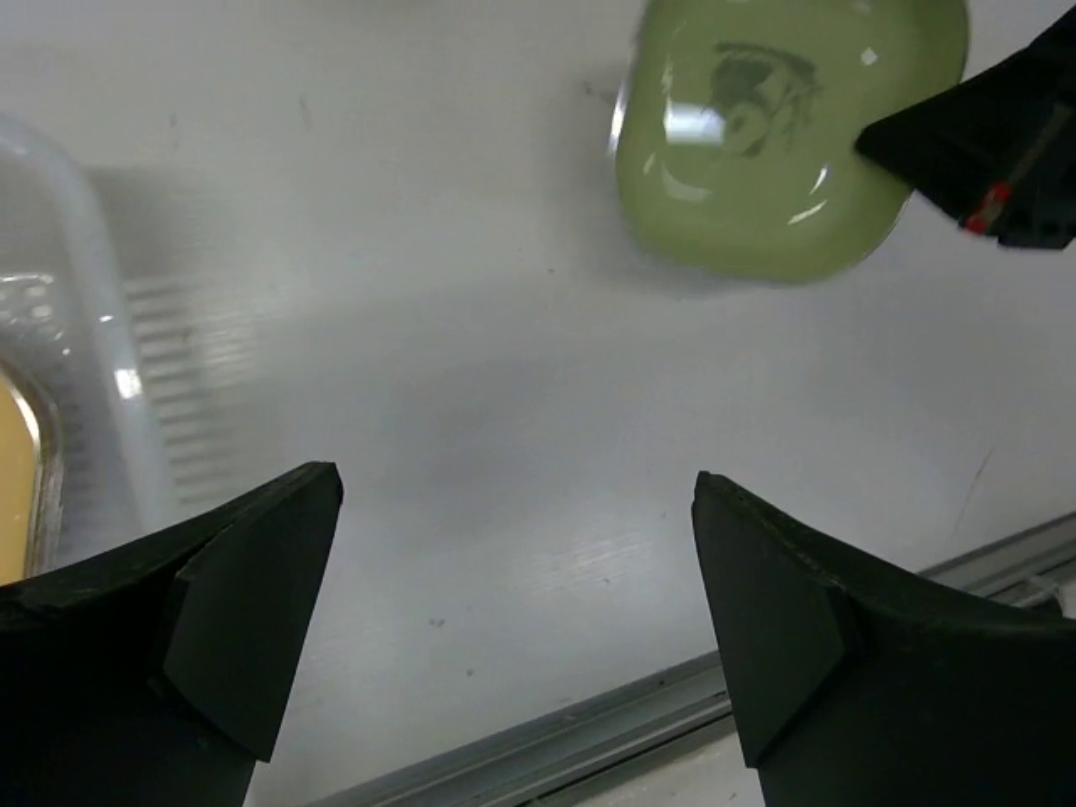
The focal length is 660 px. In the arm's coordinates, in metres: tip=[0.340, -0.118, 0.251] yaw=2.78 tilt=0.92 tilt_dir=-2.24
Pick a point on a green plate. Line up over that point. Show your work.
Green plate: pixel (752, 96)
Spot straight below the gripper: (368, 427)
Error right in the image ≈ 0.167 m
Error up in the image ≈ 0.167 m
Image right, in the arm's axes = (cos(yaw), sin(yaw)) = (cos(2.78), sin(2.78)) = (-0.935, 0.354)
Image up, in the arm's axes = (-sin(yaw), cos(yaw)) = (-0.354, -0.935)
Move = error right · image right + error up · image up = 0.167 · (-0.935, 0.354) + 0.167 · (-0.354, -0.935) = (-0.215, -0.097) m
Target = tip + move = (0.340, -0.118) + (-0.215, -0.097) = (0.125, -0.215) m
Length of the move = √((-0.215)² + (-0.097)²) = 0.236 m
Lined up before moving (within 0.02 m)? 0.236 ≥ 0.02, so no
